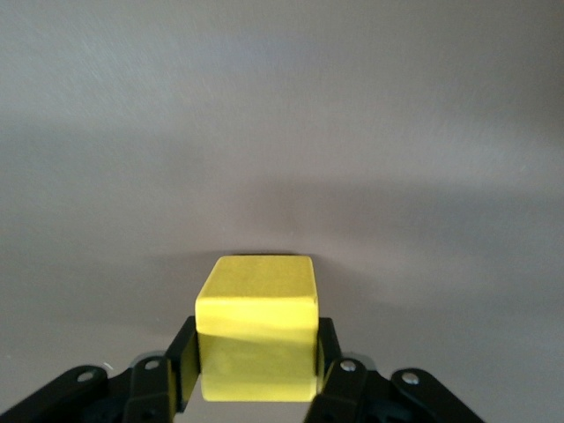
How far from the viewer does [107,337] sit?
20.4cm

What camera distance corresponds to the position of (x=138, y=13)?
167 mm

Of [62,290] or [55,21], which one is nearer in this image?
[55,21]

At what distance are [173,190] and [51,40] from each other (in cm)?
9.5

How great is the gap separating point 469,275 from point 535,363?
73mm

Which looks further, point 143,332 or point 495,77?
point 143,332

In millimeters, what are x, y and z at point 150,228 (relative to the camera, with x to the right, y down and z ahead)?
(-75, 9, 190)

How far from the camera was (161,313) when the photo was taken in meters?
0.200

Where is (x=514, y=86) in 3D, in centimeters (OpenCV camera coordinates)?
(11.7, -6.4, 17.2)

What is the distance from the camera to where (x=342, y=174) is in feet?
0.597

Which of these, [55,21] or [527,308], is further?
[527,308]

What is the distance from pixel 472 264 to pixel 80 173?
0.732ft

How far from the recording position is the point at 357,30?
0.548 feet

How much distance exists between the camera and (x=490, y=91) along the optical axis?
17.2cm

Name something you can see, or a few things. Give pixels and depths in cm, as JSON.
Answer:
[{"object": "block", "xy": [256, 328], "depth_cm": 13.6}]

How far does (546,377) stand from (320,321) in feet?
0.539

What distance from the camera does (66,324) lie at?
20.3 centimetres

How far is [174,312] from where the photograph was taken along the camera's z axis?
0.657ft
